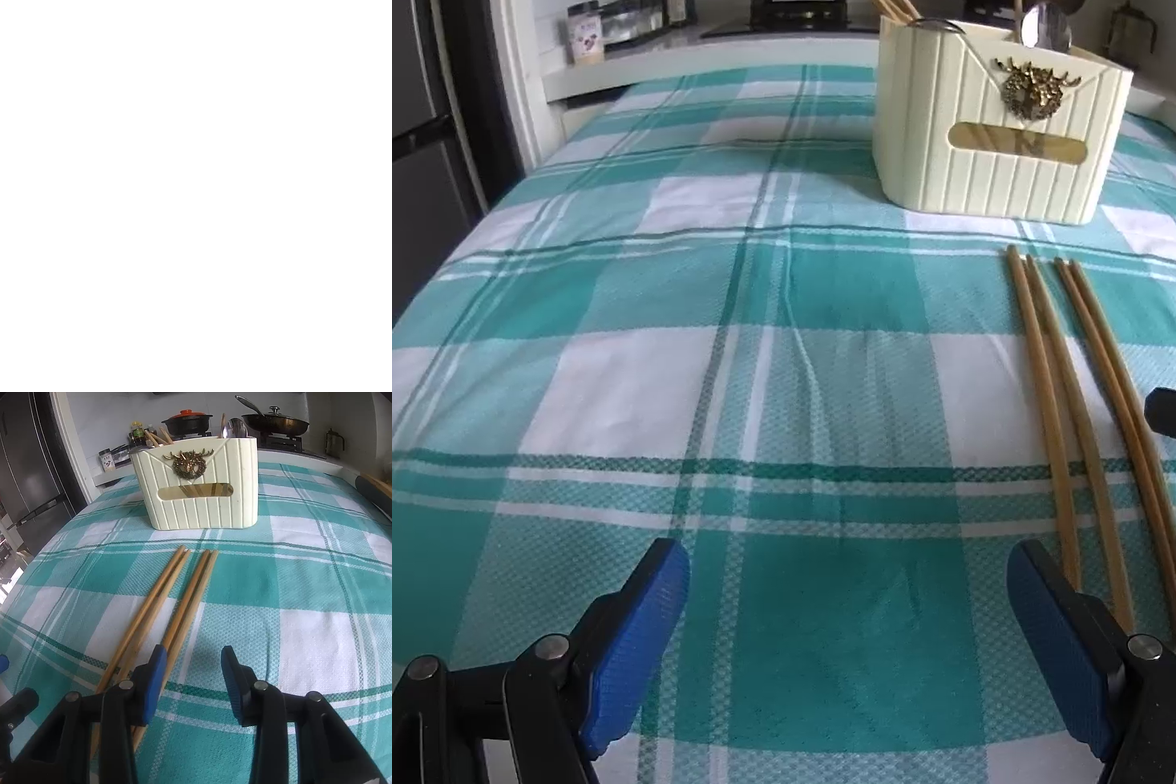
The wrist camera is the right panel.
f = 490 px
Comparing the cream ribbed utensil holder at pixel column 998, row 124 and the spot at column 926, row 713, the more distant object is the cream ribbed utensil holder at pixel column 998, row 124.
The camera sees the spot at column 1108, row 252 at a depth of 276 mm.
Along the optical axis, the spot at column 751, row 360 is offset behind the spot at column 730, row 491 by 45 mm.
